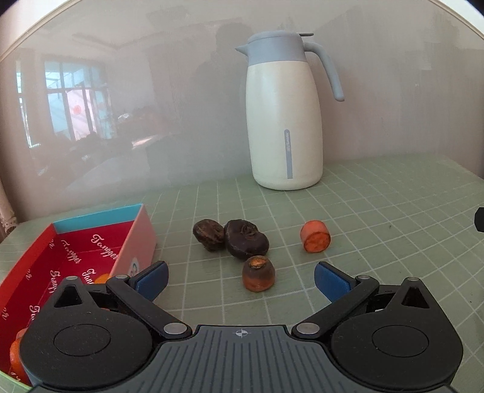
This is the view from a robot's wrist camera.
(1) To pick up the brownish carrot stub at (315, 235), how wide is it across?
1: 3.6 inches 2: 2.0 inches 3: 1.2 inches
Solution: 3: 1.2 inches
(2) Estimate depth: the dark round fruit at (244, 240).
1: 16.1 inches 2: 8.9 inches
Solution: 2: 8.9 inches
(3) Q: distance between the box at (98, 246) and the brownish carrot stub at (315, 235)?
1: 7.1 inches 2: 2.8 inches 3: 4.5 inches 4: 11.2 inches
Solution: 4: 11.2 inches
(4) What's the range from the camera to the box at (98, 246)?
1: 10.7 inches 2: 23.1 inches
Solution: 1: 10.7 inches
(5) From this vantage point, how far off is the brownish carrot stub at (315, 235)?
1: 17.1 inches 2: 8.5 inches
Solution: 2: 8.5 inches
